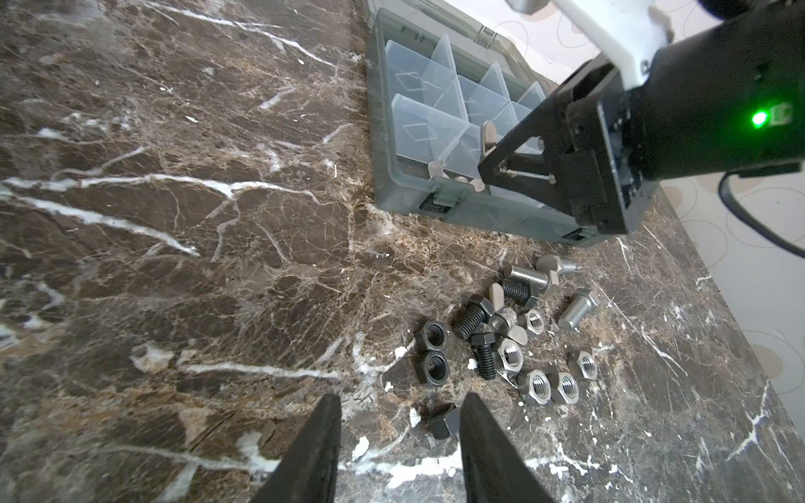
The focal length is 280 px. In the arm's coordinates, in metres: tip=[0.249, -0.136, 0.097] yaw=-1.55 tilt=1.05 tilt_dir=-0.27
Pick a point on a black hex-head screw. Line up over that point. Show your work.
Black hex-head screw: at (479, 311)
Where the gripper would land: (330, 414)
Error right in the picture ≈ 0.108 m
Error up in the picture ≈ 0.068 m
Picture right, in the arm's axes = (cos(yaw), sin(yaw)) = (cos(-1.55), sin(-1.55)) = (0.021, -1.000)
Picture up, in the arm's axes = (-sin(yaw), cos(yaw)) = (1.000, 0.021)
Move = error right * picture right + error up * picture up = 0.108 * (0.021, -1.000) + 0.068 * (1.000, 0.021) = (0.070, -0.107) m
New position = tip + move = (0.249, -0.136) + (0.070, -0.107) = (0.319, -0.243) m
Length of the move = sqrt(0.070^2 + (-0.107)^2) = 0.128 m
Lined up to begin with (within 0.02 m)? 0.128 >= 0.02, so no
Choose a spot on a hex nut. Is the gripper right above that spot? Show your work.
Hex nut: at (532, 379)
Where the gripper would land: (330, 414)
Error right in the picture ≈ 0.159 m
Error up in the picture ≈ 0.023 m
Picture right, in the arm's axes = (cos(yaw), sin(yaw)) = (cos(-1.55), sin(-1.55)) = (0.021, -1.000)
Picture up, in the arm's axes = (-sin(yaw), cos(yaw)) = (1.000, 0.021)
Move = error right * picture right + error up * picture up = 0.159 * (0.021, -1.000) + 0.023 * (1.000, 0.021) = (0.026, -0.159) m
New position = tip + move = (0.249, -0.136) + (0.026, -0.159) = (0.275, -0.295) m
Length of the move = sqrt(0.026^2 + (-0.159)^2) = 0.161 m
Lined up (within 0.02 m)? 0.161 >= 0.02, so no
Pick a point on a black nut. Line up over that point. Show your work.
Black nut: at (432, 367)
Where the gripper would land: (330, 414)
Error right in the picture ≈ 0.071 m
Error up in the picture ≈ 0.029 m
Picture right, in the arm's axes = (cos(yaw), sin(yaw)) = (cos(-1.55), sin(-1.55)) = (0.021, -1.000)
Picture up, in the arm's axes = (-sin(yaw), cos(yaw)) = (1.000, 0.021)
Move = error right * picture right + error up * picture up = 0.071 * (0.021, -1.000) + 0.029 * (1.000, 0.021) = (0.030, -0.070) m
New position = tip + move = (0.249, -0.136) + (0.030, -0.070) = (0.279, -0.206) m
Length of the move = sqrt(0.030^2 + (-0.070)^2) = 0.076 m
Lined up to begin with (within 0.02 m)? 0.076 >= 0.02, so no
